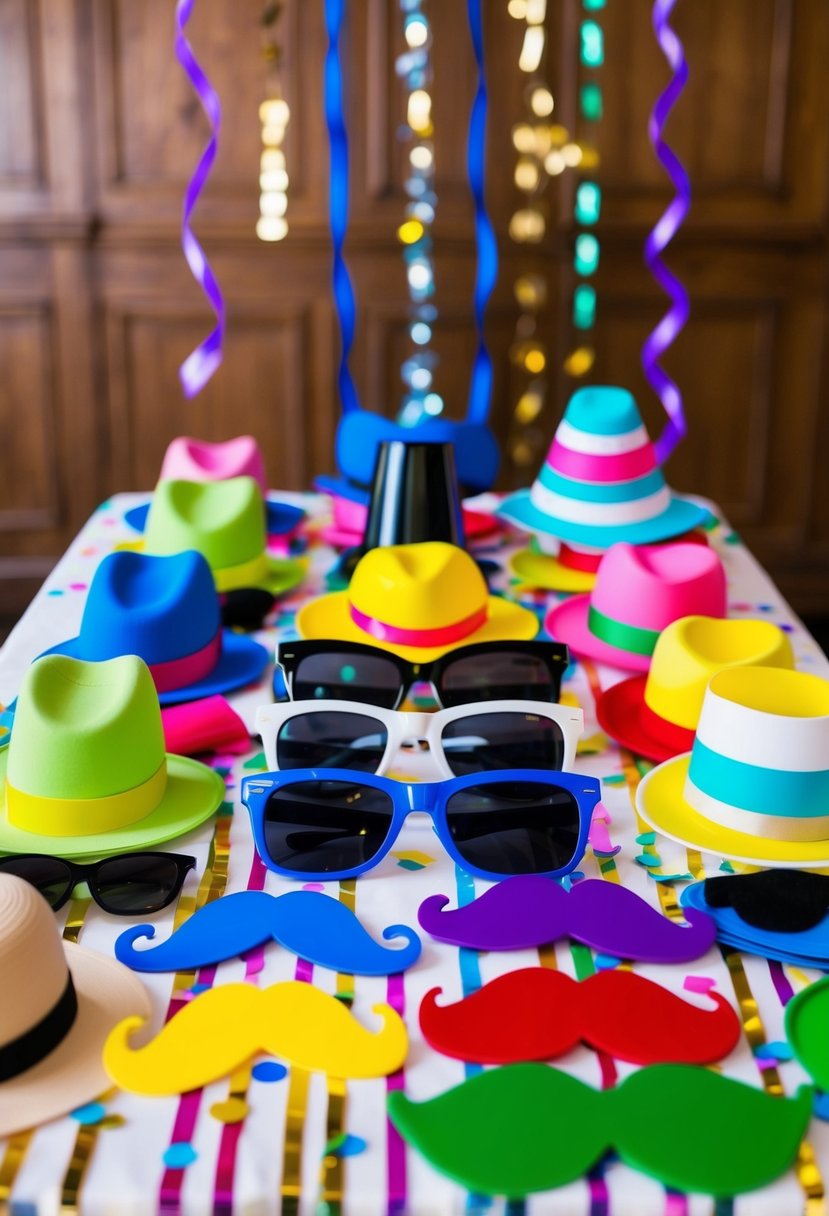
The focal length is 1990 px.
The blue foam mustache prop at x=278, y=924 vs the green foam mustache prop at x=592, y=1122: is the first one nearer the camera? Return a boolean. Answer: false
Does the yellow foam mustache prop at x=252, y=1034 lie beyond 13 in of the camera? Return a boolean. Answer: true
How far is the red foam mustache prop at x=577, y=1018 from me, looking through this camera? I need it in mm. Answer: Somewhere near 767 mm.
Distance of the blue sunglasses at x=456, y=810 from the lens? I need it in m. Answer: 0.891 m or so.
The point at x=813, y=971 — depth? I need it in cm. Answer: 80.7 cm.
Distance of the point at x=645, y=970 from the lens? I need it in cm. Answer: Estimated at 80.8 cm.
